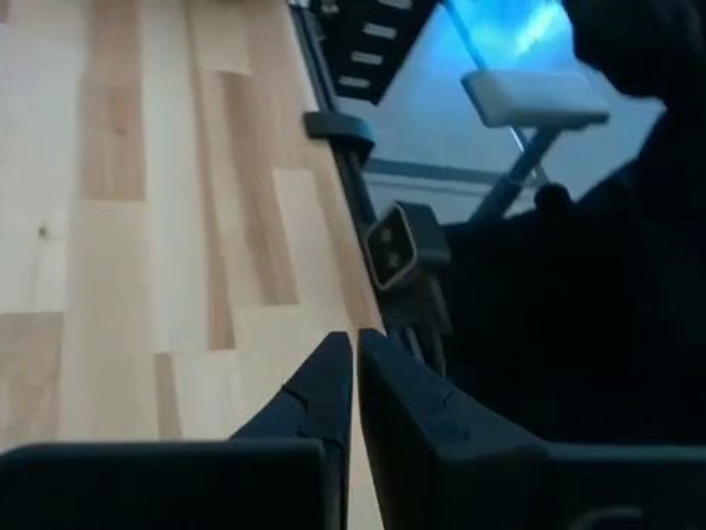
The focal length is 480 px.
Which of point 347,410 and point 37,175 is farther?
point 37,175

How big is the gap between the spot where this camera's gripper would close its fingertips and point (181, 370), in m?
0.165

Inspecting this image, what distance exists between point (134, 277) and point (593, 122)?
2.296 ft

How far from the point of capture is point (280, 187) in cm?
33.7

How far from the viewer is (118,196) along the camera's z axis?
0.280m

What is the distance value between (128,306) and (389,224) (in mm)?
163

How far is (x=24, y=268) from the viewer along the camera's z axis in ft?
0.774

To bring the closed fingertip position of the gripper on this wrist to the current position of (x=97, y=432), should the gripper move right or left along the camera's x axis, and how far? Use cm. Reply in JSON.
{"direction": "left", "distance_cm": 12.0}

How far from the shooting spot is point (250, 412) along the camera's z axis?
247mm

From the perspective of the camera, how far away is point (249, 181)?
0.329m

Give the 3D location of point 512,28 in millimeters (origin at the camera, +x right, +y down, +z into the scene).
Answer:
(909, -1356, 2816)

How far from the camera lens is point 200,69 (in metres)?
0.368

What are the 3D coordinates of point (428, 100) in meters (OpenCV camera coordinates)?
(0.315, -0.694, 2.053)

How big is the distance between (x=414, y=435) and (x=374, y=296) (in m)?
0.254

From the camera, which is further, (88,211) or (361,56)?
(361,56)

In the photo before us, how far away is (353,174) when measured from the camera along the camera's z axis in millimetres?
376

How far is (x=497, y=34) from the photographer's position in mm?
2690

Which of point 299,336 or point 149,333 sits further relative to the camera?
point 299,336

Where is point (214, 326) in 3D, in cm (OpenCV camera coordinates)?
(-7.9, 3.4, 26.3)

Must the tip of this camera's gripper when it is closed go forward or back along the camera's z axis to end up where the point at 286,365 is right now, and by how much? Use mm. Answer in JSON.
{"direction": "forward", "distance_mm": 158}

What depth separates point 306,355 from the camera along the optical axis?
0.278 m

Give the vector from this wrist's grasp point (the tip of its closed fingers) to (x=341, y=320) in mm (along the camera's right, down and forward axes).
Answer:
(-8, 14, 190)

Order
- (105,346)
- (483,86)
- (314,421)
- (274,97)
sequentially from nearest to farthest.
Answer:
(314,421) → (105,346) → (274,97) → (483,86)

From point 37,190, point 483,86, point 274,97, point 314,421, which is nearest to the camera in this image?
point 314,421

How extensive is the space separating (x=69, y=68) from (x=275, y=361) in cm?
25.1

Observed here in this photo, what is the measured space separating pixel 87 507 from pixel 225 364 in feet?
0.751
